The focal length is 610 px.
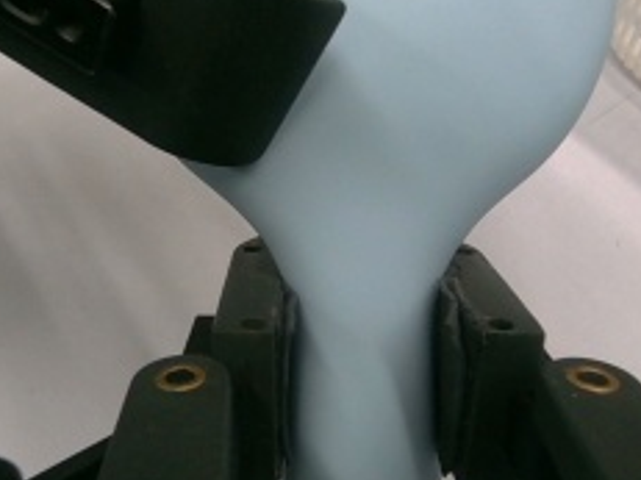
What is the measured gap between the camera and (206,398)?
0.219ft

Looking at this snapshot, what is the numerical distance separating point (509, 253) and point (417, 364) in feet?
0.432

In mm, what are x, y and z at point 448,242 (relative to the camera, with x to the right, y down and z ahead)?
(19, 0, 89)

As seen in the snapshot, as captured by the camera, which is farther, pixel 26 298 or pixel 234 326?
pixel 26 298

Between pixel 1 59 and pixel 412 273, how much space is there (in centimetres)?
24.5

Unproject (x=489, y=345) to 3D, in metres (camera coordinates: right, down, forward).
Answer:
(0.021, 0.013, 0.074)

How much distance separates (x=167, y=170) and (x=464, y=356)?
6.75 inches

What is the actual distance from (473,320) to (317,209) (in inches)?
1.01

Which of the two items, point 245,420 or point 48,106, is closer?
point 245,420

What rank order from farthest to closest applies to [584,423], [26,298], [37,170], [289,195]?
[37,170] → [26,298] → [289,195] → [584,423]

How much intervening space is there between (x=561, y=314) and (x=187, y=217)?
13.1 centimetres

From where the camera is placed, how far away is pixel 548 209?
0.222m

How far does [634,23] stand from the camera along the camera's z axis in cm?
25.4

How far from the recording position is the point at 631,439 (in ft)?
0.198

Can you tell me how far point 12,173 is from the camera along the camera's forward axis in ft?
0.736

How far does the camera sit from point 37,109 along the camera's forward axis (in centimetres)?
24.4

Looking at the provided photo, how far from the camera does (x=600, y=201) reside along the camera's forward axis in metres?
0.225

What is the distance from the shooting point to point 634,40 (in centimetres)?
25.6

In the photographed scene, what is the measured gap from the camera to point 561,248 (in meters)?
0.212

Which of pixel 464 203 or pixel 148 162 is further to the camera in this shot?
pixel 148 162

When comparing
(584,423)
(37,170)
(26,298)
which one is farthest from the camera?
(37,170)

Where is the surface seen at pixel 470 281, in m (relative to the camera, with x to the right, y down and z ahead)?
(0.022, 0.006, 0.089)
